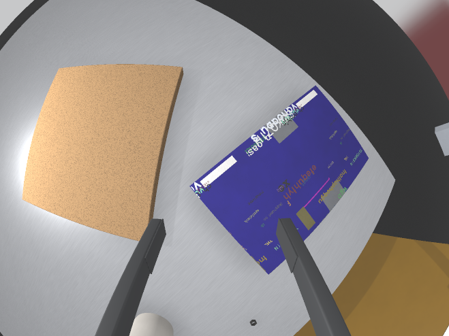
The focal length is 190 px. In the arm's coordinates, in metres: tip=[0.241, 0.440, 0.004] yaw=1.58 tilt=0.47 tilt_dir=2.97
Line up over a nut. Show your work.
Nut: at (253, 324)
Going straight down, the gripper lands at: (212, 211)
Error right in the image ≈ 0.060 m
Error up in the image ≈ -0.191 m
Image right, in the arm's axes = (cos(yaw), sin(yaw)) = (cos(1.58), sin(1.58)) = (-0.009, 1.000)
Image up, in the arm's axes = (-sin(yaw), cos(yaw)) = (-1.000, -0.009)
Move = error right × image right + error up × image up = 0.060 × (-0.009, 1.000) + (-0.191) × (-1.000, -0.009) = (0.190, 0.062) m
Goal = tip + move = (0.241, 0.440) + (0.190, 0.062) = (0.431, 0.502) m
Length of the move = √(0.190² + 0.062²) = 0.200 m
Lined up to begin with (within 0.02 m)? 0.200 ≥ 0.02, so no
